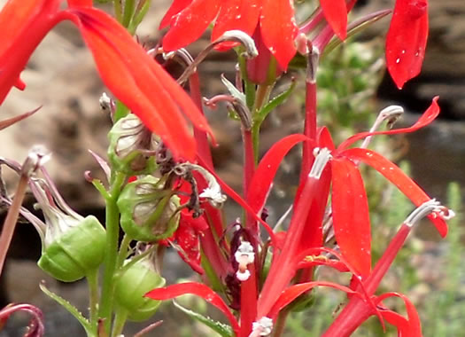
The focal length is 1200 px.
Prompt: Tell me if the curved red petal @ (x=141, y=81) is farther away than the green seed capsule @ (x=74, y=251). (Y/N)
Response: N

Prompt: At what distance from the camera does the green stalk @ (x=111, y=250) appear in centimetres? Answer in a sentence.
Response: Along the camera's viewing axis, the green stalk @ (x=111, y=250) is 16.8 cm out.

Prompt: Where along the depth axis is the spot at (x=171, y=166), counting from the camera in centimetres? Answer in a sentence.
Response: By my estimate, the spot at (x=171, y=166) is 16.0 cm from the camera.

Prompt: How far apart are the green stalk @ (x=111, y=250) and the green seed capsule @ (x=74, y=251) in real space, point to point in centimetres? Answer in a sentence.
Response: As the crow flies, the green stalk @ (x=111, y=250) to the green seed capsule @ (x=74, y=251) is 0.6 cm.

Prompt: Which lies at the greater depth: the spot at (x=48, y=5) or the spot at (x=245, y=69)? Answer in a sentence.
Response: Between the spot at (x=245, y=69) and the spot at (x=48, y=5), the one that lies farther from the camera is the spot at (x=245, y=69).

